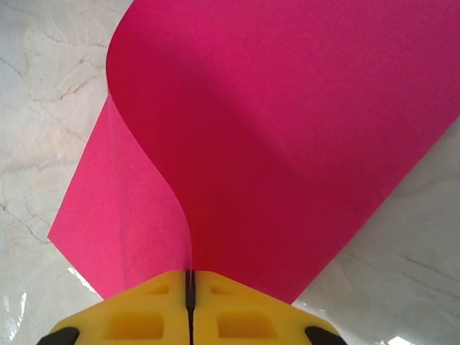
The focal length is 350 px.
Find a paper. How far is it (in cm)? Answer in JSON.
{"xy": [284, 78], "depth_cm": 9.6}
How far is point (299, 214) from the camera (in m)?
0.10
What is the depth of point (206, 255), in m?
0.11
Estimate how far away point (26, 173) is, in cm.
16.2
